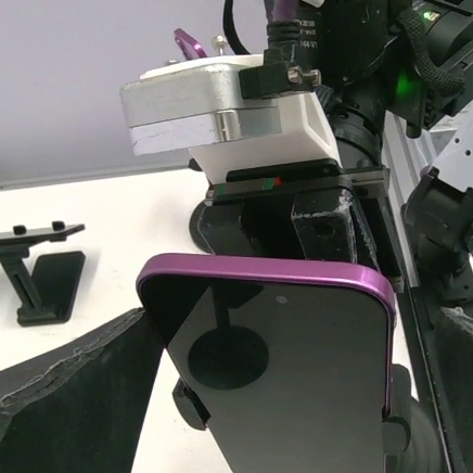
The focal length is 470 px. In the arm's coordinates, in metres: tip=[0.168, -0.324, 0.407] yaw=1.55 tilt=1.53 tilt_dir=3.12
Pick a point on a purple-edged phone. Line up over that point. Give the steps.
Purple-edged phone: at (273, 326)
Going straight down, the gripper lands: below the image
Error right in the image: about -0.005 m
Error up in the image: about -0.009 m (as if seen from straight overhead; perspective puts the point's pixel above the landing spot)
Image right, in the arm's axes = (cos(yaw), sin(yaw)) = (cos(1.55), sin(1.55)) = (0.021, 1.000)
Image up, in the arm's axes = (-sin(yaw), cos(yaw)) = (-1.000, 0.021)
Move = error right * image right + error up * image up = -0.005 * (0.021, 1.000) + (-0.009) * (-1.000, 0.021) = (0.009, -0.005) m
New position = tip + move = (0.168, -0.324) + (0.009, -0.005) = (0.177, -0.329) m
Distance to move = sqrt(0.009^2 + (-0.005)^2) = 0.010 m
Already lined up (within 0.02 m)? 0.010 < 0.02, so yes
